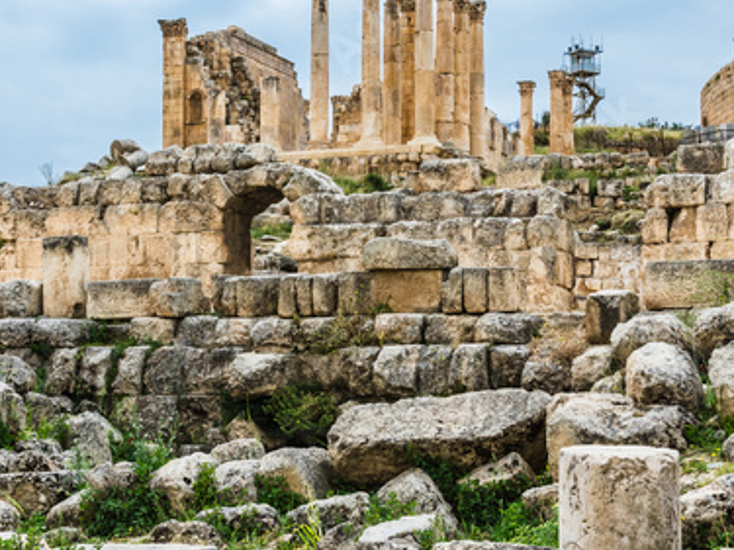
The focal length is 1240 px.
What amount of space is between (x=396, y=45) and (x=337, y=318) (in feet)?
70.1

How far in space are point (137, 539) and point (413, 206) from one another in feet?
24.9

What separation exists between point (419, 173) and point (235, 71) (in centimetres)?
2450

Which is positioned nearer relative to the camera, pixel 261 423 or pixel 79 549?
pixel 79 549

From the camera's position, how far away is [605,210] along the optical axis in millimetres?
20097

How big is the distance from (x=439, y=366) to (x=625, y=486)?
145 inches

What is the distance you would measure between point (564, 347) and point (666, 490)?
360 cm

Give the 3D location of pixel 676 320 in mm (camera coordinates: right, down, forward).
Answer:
(2162, 316, 8789)

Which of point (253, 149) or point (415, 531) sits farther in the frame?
point (253, 149)

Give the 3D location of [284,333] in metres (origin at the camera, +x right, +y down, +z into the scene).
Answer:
(-0.69, 0.49, 10.22)

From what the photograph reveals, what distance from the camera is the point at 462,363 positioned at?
936 cm

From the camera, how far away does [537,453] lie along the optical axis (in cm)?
835

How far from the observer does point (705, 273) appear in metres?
9.39

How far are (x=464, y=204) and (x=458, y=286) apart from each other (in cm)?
470

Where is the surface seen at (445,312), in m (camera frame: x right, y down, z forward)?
(0.64, 0.31, 10.31)

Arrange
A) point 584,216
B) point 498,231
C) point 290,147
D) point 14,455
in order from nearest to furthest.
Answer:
point 14,455
point 498,231
point 584,216
point 290,147

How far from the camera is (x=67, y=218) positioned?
15.2 metres

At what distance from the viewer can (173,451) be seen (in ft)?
31.7

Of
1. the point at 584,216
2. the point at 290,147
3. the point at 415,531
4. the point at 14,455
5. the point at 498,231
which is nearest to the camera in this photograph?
the point at 415,531

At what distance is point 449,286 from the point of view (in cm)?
1030

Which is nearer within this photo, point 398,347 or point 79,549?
point 79,549

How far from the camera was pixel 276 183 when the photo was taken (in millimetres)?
14102

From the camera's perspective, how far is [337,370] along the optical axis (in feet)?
32.2
